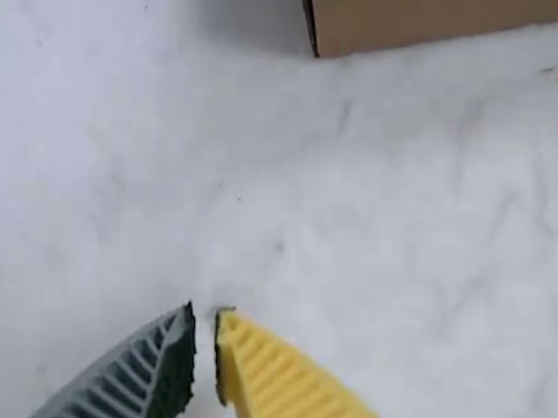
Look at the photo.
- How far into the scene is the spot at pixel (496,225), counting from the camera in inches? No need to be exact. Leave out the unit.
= 6
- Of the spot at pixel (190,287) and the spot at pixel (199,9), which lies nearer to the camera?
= spot at pixel (190,287)
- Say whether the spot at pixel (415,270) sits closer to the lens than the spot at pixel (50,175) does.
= yes
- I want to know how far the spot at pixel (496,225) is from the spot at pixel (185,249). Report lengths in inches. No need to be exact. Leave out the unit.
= 3
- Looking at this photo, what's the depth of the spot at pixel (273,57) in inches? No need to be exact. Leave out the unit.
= 7
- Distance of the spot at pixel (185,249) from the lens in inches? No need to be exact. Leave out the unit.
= 6
